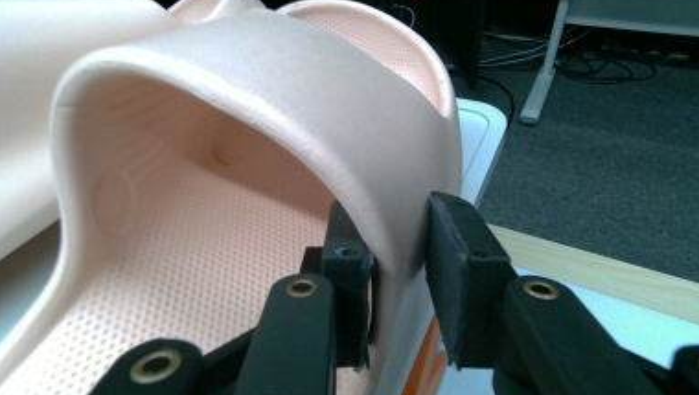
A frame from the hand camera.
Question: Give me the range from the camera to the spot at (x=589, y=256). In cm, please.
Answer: 37.5 cm, roughly.

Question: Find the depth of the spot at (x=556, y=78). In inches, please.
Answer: I'd say 68.9 in.

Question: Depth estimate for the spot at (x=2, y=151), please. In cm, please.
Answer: Somewhere near 18.9 cm.

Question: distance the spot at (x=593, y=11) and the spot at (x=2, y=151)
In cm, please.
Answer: The distance is about 187.3 cm.

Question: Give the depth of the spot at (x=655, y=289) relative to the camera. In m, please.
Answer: Looks like 0.342 m.

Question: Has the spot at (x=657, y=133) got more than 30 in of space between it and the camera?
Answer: Yep.

